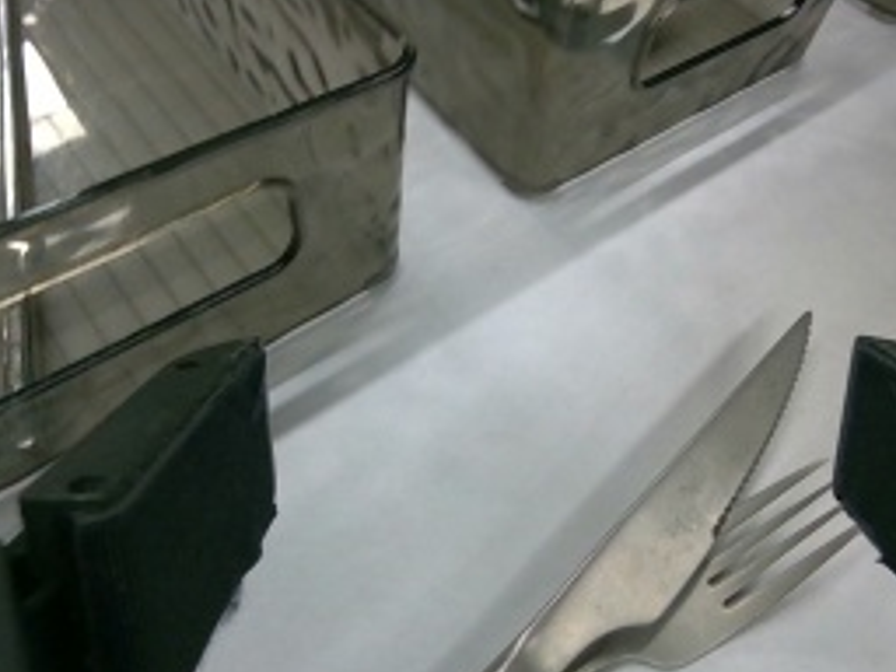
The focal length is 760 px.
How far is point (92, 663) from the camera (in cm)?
6.6
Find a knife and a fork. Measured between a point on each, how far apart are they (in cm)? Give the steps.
Knife: pixel (628, 579), depth ≈ 17.7 cm
Fork: pixel (736, 586), depth ≈ 18.4 cm
Difference across the image ≈ 2.8 cm
Depth difference = 18.4 - 17.7 = 0.7 cm
Straight-line distance = √(difference across the image² + depth difference²) = √(2.8² + 0.7²) = 2.9 cm
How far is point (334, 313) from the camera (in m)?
0.213
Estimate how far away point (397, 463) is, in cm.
19.2
